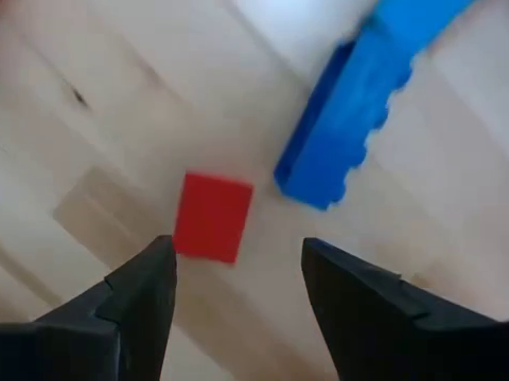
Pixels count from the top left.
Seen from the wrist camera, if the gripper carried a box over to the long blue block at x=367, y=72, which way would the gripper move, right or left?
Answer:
Right.
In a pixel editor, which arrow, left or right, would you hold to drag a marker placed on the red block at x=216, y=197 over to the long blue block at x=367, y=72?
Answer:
Right.
